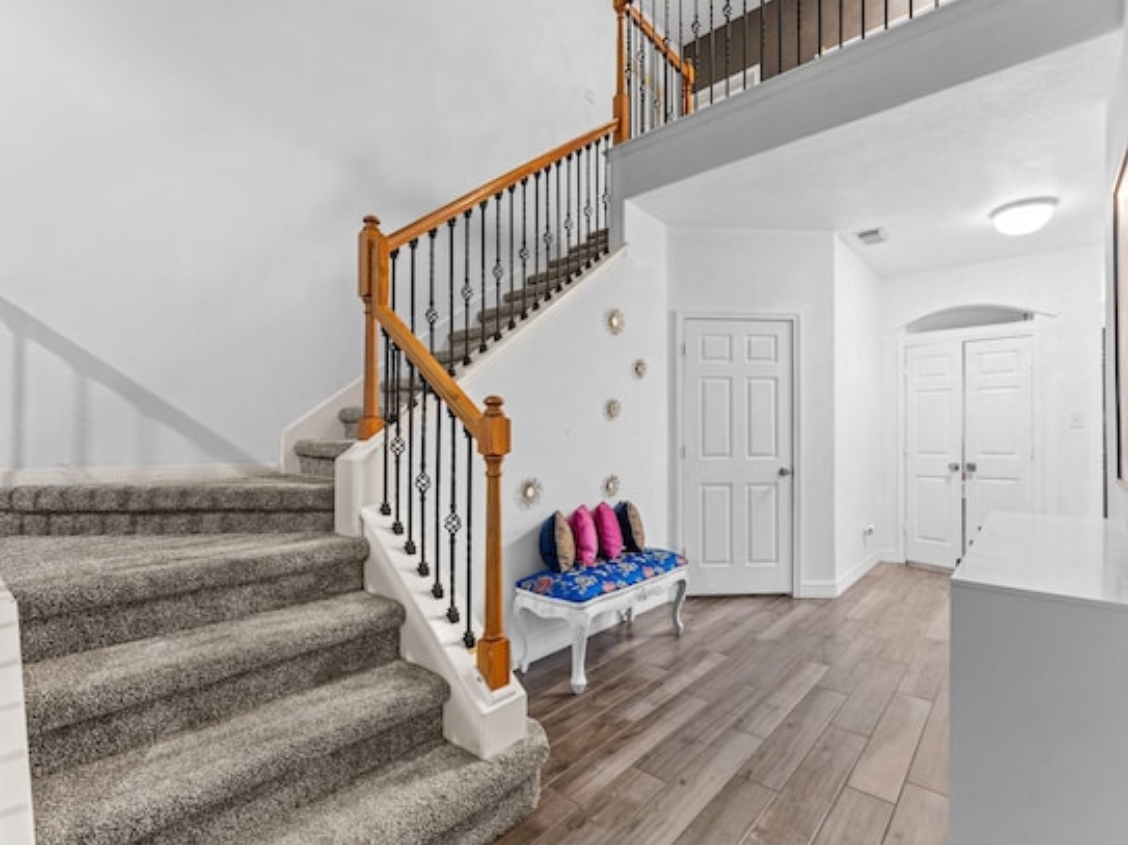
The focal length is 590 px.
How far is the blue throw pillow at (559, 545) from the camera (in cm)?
314.5
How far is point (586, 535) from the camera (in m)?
3.250
